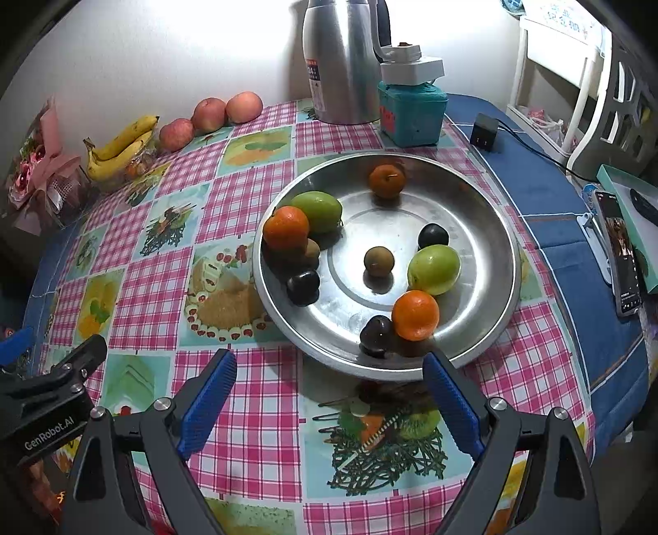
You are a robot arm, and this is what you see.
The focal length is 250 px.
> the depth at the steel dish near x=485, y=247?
Approximately 0.206 metres.
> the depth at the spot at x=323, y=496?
Approximately 0.125 metres.
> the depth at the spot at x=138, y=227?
Approximately 0.309 metres.
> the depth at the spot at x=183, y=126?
Approximately 0.381 metres.
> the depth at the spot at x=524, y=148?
Approximately 0.297 metres.
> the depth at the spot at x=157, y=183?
Approximately 0.354 metres.
